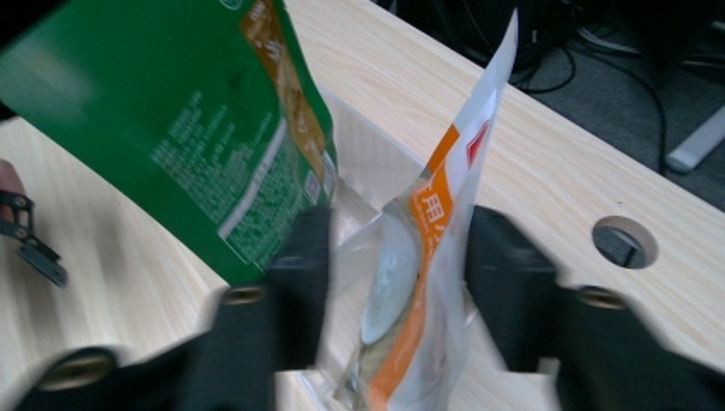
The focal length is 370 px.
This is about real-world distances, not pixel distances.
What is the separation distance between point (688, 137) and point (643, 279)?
1.17 m

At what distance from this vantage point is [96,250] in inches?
13.54

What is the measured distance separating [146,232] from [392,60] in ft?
1.10

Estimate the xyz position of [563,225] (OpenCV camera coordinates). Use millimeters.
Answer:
(172, 17, 317)

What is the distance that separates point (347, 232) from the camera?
0.33 meters

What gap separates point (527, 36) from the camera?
1.28 meters

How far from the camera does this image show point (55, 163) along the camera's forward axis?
1.352 ft

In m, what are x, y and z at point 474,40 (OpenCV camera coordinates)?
(0.413, -0.607, 1.362)

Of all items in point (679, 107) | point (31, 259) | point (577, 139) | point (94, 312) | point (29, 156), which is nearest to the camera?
point (31, 259)

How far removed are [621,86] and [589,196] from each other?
4.200ft

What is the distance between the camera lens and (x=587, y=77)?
52.95 inches

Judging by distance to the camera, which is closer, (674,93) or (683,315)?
(683,315)

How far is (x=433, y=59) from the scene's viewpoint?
1.487 feet

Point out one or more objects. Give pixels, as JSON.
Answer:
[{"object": "green pouch", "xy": [187, 129]}]

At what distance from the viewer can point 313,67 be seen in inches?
18.29

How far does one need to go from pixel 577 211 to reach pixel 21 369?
1.546 feet

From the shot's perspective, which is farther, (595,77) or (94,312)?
(595,77)

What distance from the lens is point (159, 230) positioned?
351mm
